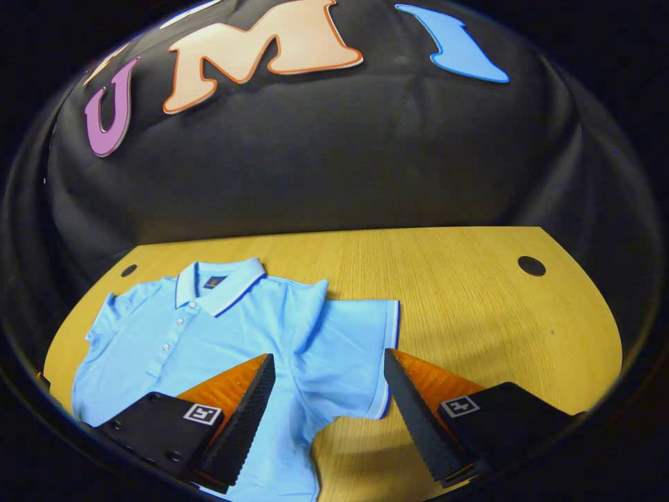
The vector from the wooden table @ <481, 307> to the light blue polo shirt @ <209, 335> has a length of 0.335 meters.
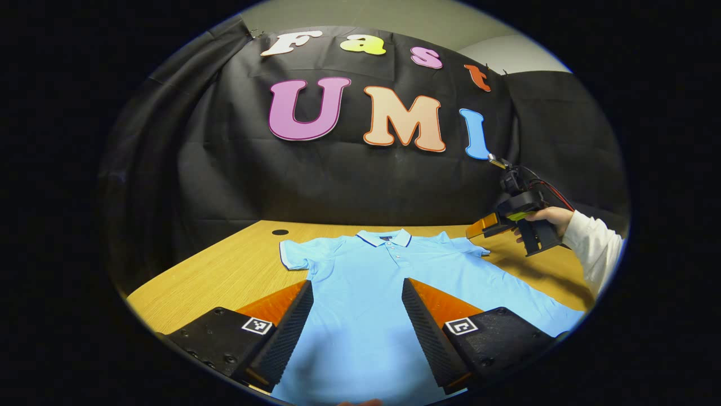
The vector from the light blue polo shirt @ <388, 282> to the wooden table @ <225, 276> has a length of 0.298 meters.
